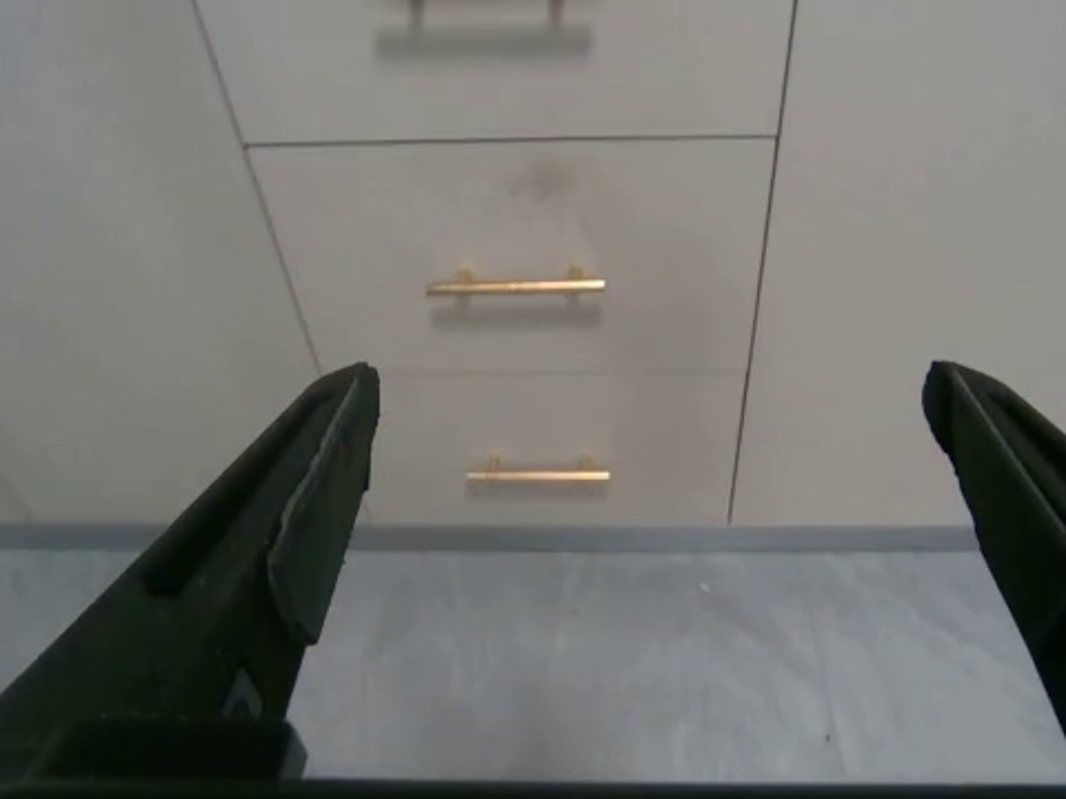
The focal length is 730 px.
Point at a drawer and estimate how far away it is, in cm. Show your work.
Position in the image: (647, 67)
Edges: (223, 71), (782, 71)
Span in pixels = 782 - 223 = 559 px
True span ~ 41.4 cm
Distance from the camera = focal length * true span / span in pixels = 730 * 41.4 / 559 = 54.1 cm
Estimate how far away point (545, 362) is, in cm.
73.0
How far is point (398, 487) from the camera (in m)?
0.86
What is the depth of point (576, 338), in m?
0.71
